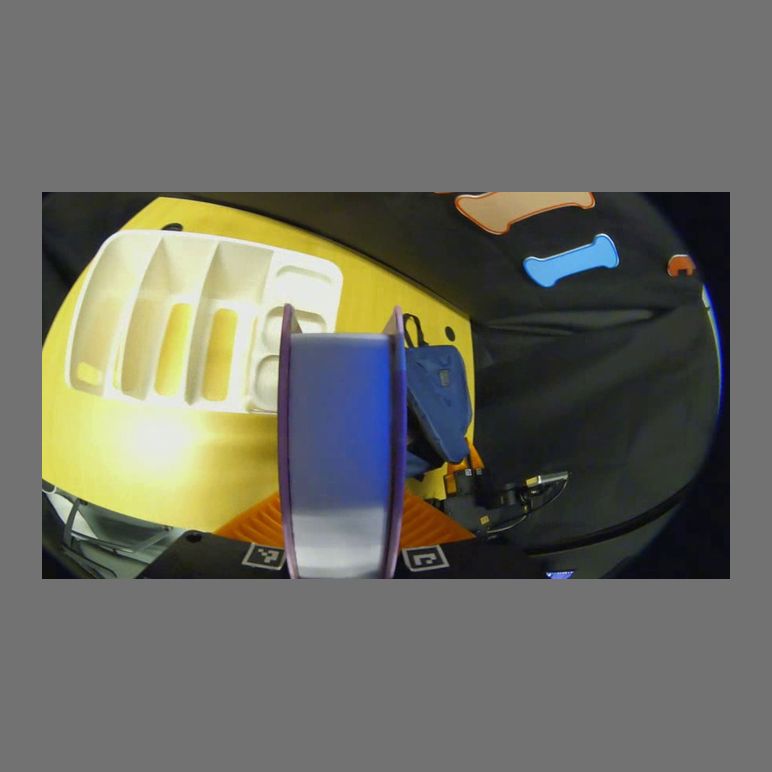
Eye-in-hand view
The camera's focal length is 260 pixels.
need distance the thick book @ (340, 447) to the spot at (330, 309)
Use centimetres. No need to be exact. 28cm
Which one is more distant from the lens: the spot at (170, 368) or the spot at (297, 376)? the spot at (170, 368)
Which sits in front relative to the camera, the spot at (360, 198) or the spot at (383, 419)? the spot at (383, 419)
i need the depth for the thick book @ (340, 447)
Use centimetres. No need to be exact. 7cm
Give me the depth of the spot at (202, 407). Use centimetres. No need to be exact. 33cm
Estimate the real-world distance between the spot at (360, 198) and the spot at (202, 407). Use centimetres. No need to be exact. 50cm
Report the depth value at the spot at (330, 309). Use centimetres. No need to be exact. 31cm
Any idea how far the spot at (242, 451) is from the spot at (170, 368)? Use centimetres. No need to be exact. 20cm
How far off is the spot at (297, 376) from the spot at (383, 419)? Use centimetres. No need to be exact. 3cm
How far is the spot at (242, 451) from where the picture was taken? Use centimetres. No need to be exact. 36cm
